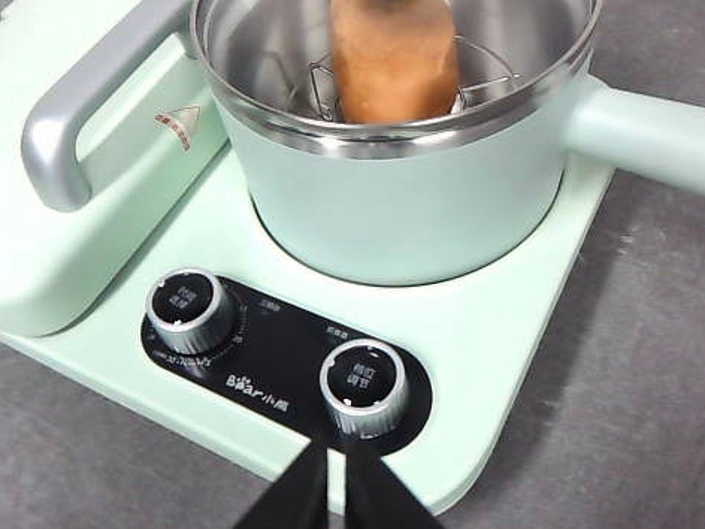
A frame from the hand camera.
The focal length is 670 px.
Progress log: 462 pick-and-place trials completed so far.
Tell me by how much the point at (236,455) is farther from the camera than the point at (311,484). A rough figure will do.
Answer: Around 17 cm deeper.
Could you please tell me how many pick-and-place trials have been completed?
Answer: So far, 462 pick-and-place trials have been completed.
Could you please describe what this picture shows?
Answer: A mint-green kitchen appliance with two control knobs holds a metal-lined pot containing a wire rack and an orange-brown object, with dark gripper tips at the bottom edge.
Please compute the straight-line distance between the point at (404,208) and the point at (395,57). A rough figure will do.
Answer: Around 6 cm, point to point.
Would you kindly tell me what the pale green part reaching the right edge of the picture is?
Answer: The handle of a pot
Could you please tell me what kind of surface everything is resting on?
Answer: Everything is resting on a mottled dark grey surface.
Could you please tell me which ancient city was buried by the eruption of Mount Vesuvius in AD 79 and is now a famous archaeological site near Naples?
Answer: That city was Pompeii.
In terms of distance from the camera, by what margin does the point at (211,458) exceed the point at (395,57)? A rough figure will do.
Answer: Something like 6 cm.
